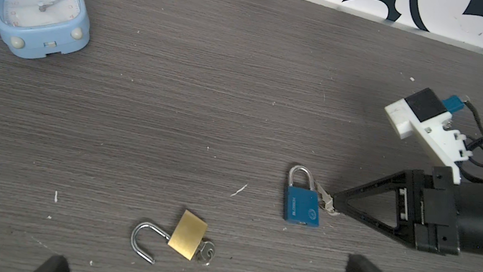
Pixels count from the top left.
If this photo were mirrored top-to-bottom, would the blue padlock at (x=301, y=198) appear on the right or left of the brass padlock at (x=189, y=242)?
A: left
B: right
B
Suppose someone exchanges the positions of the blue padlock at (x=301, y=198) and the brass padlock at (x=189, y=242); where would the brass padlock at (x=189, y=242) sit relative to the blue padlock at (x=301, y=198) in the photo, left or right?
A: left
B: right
B
